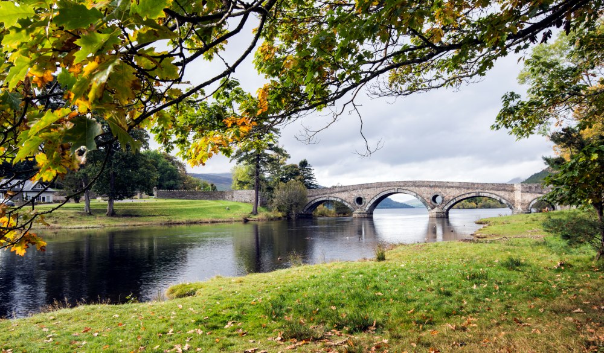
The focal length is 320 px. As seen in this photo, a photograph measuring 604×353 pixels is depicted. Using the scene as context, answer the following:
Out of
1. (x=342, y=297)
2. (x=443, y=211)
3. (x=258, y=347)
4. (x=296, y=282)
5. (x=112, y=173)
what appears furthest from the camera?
(x=443, y=211)

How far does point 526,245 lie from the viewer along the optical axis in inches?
468

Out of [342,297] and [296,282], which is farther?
[296,282]

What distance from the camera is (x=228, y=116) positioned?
181 inches

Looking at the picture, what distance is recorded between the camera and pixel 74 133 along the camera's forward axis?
969 millimetres

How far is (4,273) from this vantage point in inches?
523

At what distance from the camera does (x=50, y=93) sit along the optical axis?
1.59 m

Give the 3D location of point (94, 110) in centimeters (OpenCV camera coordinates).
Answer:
(-79, -25, 120)

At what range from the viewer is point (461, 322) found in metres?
4.77

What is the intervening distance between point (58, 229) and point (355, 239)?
85.1 feet

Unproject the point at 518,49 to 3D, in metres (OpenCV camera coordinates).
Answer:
(2.99, -1.76, 4.36)

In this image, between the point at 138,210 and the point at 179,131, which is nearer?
the point at 179,131

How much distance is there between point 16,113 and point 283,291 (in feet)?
20.1

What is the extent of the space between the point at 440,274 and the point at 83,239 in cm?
2406

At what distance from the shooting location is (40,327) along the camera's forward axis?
600cm

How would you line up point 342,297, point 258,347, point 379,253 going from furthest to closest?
point 379,253 → point 342,297 → point 258,347

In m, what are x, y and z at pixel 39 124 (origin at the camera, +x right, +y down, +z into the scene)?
(-0.91, -0.18, 1.10)

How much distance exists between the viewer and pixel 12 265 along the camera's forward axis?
14.8 metres

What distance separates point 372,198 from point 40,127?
4553 cm

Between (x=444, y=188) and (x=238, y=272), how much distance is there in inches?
1331

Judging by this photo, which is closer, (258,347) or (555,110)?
(258,347)

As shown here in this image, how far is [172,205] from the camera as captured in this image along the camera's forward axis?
4256 centimetres

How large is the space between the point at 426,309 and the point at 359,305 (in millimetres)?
1188
